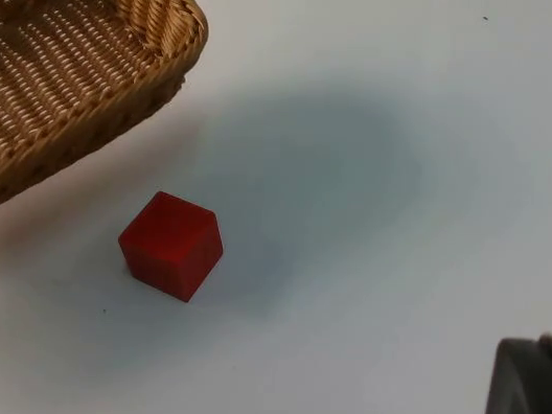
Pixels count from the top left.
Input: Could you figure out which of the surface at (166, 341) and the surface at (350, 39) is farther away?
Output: surface at (350, 39)
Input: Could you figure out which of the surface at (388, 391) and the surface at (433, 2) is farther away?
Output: surface at (433, 2)
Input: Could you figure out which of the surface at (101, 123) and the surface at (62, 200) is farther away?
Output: surface at (62, 200)
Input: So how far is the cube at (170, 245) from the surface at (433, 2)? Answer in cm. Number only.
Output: 43.8
